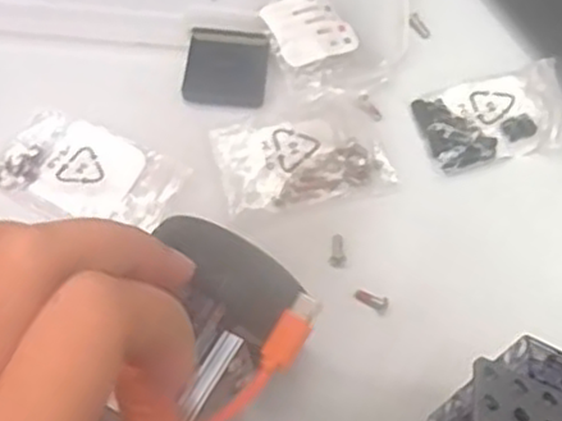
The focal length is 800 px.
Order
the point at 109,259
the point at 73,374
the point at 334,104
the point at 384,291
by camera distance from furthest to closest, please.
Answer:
1. the point at 334,104
2. the point at 384,291
3. the point at 109,259
4. the point at 73,374

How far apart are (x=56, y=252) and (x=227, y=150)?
0.168 metres

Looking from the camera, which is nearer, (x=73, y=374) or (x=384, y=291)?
(x=73, y=374)

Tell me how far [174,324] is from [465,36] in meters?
0.264

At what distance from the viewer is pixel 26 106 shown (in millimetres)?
357

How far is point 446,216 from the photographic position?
34.4 cm

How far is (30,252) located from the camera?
0.178 metres

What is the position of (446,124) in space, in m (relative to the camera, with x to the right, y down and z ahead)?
(0.075, -0.039, 0.357)

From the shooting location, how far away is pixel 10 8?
15.18 inches

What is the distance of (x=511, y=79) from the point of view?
14.39 inches

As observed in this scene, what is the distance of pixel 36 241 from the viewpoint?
0.180 metres

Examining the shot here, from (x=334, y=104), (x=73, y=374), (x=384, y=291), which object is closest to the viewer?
(x=73, y=374)

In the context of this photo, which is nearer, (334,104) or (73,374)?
(73,374)

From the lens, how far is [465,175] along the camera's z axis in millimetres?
353

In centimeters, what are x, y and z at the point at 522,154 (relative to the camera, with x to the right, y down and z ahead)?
(11.2, -2.6, 36.1)

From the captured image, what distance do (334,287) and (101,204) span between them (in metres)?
0.104

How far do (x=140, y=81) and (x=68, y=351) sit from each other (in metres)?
0.227

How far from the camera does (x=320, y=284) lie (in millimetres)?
326

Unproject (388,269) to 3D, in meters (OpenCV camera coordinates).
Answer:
(0.045, 0.024, 0.332)

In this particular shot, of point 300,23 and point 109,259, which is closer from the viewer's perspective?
point 109,259

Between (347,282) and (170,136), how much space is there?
0.337ft

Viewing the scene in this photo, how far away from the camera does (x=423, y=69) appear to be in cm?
38.0

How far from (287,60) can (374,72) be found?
0.138 ft
